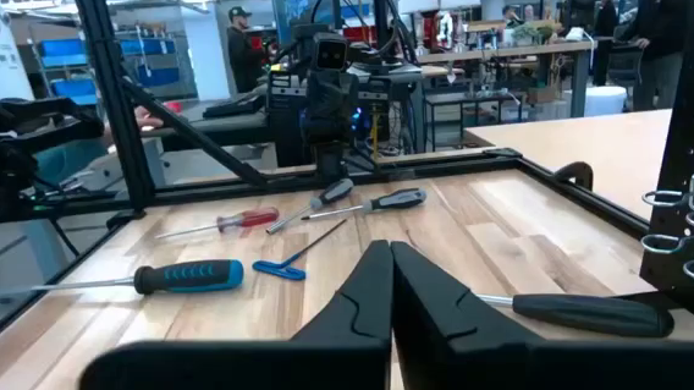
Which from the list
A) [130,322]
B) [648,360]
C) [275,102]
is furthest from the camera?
[275,102]

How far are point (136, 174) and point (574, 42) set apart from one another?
2978 mm

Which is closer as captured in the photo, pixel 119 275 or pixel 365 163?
pixel 119 275

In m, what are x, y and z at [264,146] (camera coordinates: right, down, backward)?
(-0.236, -0.140, -1.141)

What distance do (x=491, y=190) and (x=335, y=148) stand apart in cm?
29.4

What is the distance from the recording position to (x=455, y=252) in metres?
0.49

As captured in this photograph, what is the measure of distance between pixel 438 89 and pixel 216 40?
238.7 centimetres

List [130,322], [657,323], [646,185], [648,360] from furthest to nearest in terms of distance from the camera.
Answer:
1. [646,185]
2. [130,322]
3. [657,323]
4. [648,360]

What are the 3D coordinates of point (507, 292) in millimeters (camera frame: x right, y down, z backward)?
(166, 101, -404)

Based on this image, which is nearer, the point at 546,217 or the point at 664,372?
the point at 664,372

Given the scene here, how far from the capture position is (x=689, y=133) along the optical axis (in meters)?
0.30

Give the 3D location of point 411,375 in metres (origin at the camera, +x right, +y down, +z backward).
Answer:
(0.013, 0.037, -0.081)

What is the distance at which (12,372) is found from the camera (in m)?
0.36

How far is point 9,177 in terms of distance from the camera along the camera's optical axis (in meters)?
0.73

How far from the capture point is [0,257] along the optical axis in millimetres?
2121

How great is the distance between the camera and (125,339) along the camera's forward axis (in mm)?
388

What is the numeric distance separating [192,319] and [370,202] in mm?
335

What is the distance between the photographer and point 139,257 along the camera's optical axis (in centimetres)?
56.0

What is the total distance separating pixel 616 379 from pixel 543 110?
11.594ft

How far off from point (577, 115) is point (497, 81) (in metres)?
0.66

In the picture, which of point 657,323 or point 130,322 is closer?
point 657,323

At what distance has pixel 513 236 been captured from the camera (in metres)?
0.52

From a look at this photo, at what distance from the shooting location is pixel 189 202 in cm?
77.0
